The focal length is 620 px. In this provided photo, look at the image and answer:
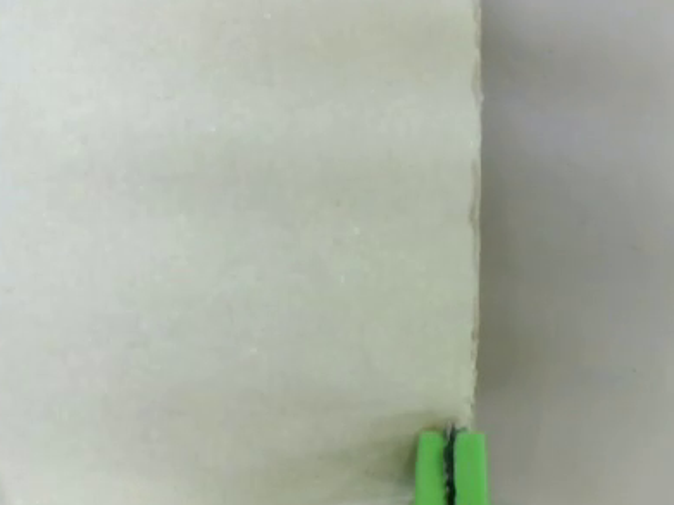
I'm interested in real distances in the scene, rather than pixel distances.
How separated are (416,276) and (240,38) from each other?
0.229 feet

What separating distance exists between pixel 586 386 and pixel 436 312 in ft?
0.307

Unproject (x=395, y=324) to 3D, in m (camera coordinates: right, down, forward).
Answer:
(0.014, 0.018, 0.150)

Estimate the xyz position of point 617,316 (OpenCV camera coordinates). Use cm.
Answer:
(9.8, 2.2, 19.9)

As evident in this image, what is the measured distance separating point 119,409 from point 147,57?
0.292ft

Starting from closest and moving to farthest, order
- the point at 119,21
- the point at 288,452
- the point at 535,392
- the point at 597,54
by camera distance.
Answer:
the point at 119,21
the point at 288,452
the point at 597,54
the point at 535,392

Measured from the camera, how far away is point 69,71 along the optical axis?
13.4 centimetres

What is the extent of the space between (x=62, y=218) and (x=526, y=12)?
0.148 meters

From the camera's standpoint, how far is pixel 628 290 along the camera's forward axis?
19.7 cm

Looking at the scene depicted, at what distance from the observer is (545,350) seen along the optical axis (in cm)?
20.6

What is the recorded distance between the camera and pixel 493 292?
203mm

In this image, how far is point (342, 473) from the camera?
16.0 centimetres

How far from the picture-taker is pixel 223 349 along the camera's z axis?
0.493 feet

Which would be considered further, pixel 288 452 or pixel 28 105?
pixel 288 452

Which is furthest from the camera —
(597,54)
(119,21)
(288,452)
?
(597,54)

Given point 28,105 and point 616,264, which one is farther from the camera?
point 616,264

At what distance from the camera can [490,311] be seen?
8.07 inches

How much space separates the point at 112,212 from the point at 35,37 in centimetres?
4.8

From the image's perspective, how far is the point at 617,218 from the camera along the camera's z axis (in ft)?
0.628

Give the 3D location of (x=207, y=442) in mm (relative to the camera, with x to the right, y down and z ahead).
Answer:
(-35, 50, 156)

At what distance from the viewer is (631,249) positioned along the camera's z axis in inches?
7.61

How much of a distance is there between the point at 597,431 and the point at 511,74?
0.135 m
